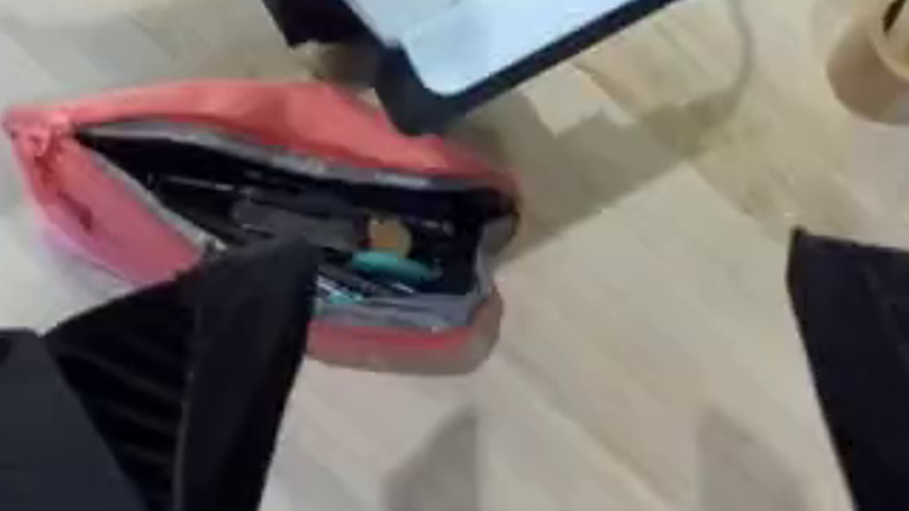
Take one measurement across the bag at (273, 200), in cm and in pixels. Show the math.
Actual span ≈ 20.6 cm
Opposite edges: (41, 105), (495, 291)
Span in pixels = sqrt((495 - 41)^2 + (291 - 105)^2) = 491 px
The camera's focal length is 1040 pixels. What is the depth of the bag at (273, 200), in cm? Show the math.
Distance from the camera = focal length * actual span / span in pixels = 1040 * 20.6 / 491 = 43.6 cm
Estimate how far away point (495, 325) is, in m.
0.51
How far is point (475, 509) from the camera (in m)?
0.48
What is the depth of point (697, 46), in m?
0.55
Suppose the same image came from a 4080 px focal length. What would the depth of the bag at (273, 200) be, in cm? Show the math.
Distance from the camera = focal length * actual span / span in pixels = 4080 * 20.6 / 491 = 171.2 cm
